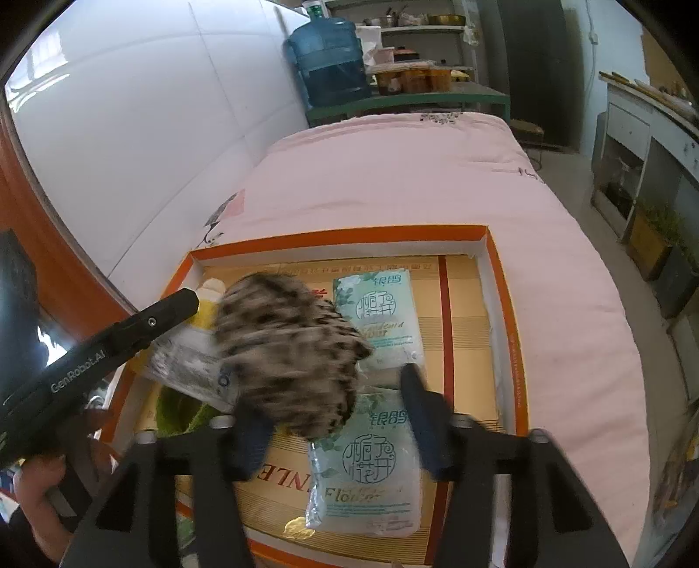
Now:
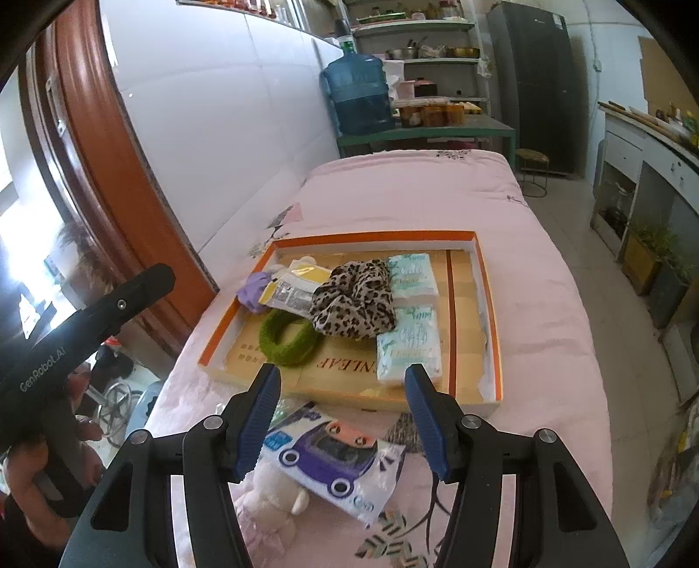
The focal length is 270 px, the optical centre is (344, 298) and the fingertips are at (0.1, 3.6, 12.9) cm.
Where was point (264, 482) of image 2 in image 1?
out of view
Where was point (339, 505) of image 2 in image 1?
out of view
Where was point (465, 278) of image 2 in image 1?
[470, 309]
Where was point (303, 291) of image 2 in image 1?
[191, 350]
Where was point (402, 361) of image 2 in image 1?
[345, 509]
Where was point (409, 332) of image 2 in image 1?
[361, 453]
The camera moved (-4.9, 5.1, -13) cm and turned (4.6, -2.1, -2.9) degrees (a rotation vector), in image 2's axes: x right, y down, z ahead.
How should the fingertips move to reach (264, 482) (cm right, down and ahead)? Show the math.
Match in image 1: out of view, so can't triangulate
Estimated depth ≈ 15.8 cm
Right of the camera ≈ -5.9 cm
Down from the camera ≈ 13.4 cm
From the fingertips = (right, down, depth) - fingertips = (-5.9, 13.4, 15.8) - (0.1, 3.6, 12.9) = (-6.0, 9.8, 2.9) cm
If I closed now, would that point be between the fingertips? no
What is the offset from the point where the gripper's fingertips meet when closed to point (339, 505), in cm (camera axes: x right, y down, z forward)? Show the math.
Match in image 1: out of view, so can't triangulate
Estimated depth ≈ 13.6 cm
Right of the camera ≈ -0.4 cm
Down from the camera ≈ 13.2 cm
From the fingertips = (right, down, depth) - fingertips = (-0.4, 13.2, 13.6) - (0.1, 3.6, 12.9) = (-0.5, 9.6, 0.7) cm
If I closed now, would that point be between the fingertips? no
